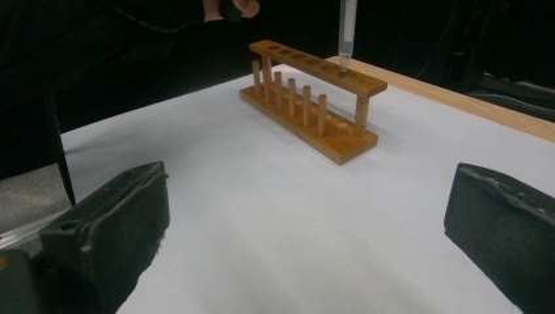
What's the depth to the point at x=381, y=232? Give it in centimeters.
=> The camera is separated from the point at x=381, y=232 by 26.0 cm.
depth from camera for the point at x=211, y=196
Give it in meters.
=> The depth of the point at x=211, y=196 is 0.310 m.
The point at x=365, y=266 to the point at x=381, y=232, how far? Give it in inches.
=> The distance separating the point at x=365, y=266 and the point at x=381, y=232 is roughly 1.6 in.
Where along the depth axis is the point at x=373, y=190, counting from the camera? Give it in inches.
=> The point at x=373, y=190 appears at a camera distance of 11.9 in.
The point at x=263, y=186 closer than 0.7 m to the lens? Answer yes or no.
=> yes
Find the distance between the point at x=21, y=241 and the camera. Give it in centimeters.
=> Looking through the camera, the point at x=21, y=241 is about 105.3 cm away.
